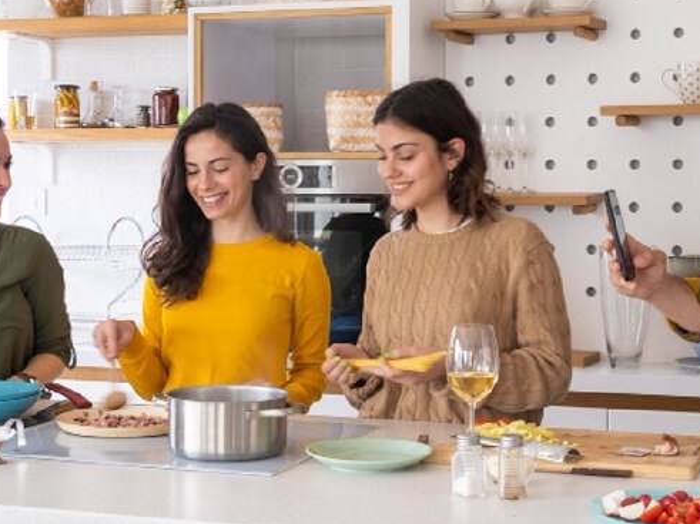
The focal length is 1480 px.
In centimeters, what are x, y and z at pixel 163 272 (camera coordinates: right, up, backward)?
(-40, -2, -321)

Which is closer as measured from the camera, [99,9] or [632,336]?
[632,336]

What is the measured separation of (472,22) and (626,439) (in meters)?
2.49

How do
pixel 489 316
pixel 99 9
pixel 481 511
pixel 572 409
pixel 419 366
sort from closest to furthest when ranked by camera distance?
pixel 481 511 → pixel 419 366 → pixel 489 316 → pixel 572 409 → pixel 99 9

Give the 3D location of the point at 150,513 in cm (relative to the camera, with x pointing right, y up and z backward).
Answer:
(-28, -35, -205)

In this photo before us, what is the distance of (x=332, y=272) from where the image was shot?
492 centimetres

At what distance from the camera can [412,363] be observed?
8.32 feet

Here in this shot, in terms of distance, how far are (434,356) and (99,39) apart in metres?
3.52

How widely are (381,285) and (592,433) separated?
0.77 meters

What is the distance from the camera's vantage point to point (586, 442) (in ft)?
8.08

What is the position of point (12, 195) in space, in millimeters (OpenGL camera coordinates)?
(-1346, 264, -5932)

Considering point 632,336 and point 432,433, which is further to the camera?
point 632,336

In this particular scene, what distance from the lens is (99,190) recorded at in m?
5.80

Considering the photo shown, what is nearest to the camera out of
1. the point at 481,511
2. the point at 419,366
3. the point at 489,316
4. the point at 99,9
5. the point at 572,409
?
the point at 481,511

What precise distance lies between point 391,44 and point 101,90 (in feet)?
4.15

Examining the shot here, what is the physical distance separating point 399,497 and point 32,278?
1394 mm

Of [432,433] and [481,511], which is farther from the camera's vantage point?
[432,433]

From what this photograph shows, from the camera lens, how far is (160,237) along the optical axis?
3319 millimetres

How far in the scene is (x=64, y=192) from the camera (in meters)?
5.84

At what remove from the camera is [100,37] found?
570 centimetres

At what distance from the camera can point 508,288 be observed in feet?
9.99

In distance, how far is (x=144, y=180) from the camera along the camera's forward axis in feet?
18.8

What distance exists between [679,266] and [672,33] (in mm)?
832
